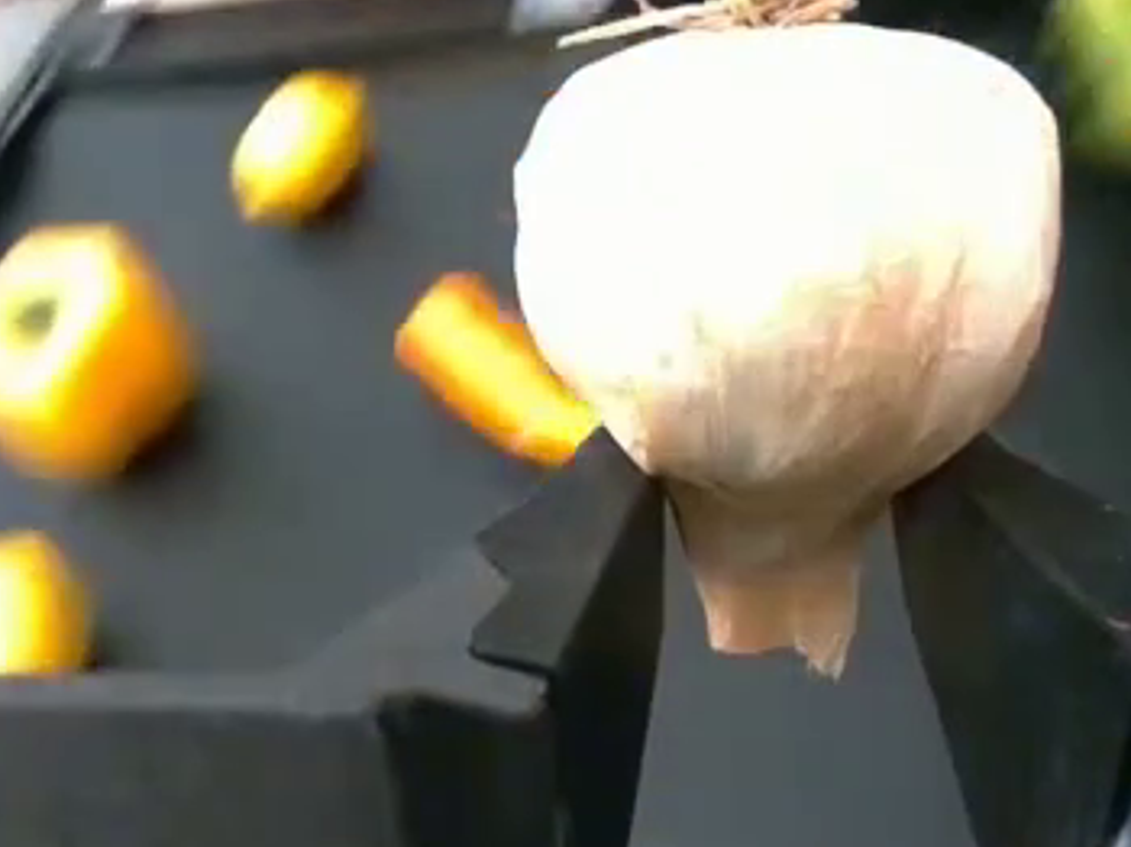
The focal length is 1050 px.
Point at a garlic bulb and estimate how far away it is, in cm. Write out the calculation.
Pixel: (790, 182)
Opposite edges: (544, 349), (1035, 349)
Span in the image = 1035 − 544 = 491 px
Physical span ≈ 3.9 cm
Distance from the camera = focal length × physical span ÷ span in the image = 1050 × 3.9 ÷ 491 = 8.3 cm
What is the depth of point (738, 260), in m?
0.075
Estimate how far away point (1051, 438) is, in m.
0.385
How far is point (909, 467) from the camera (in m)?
0.088
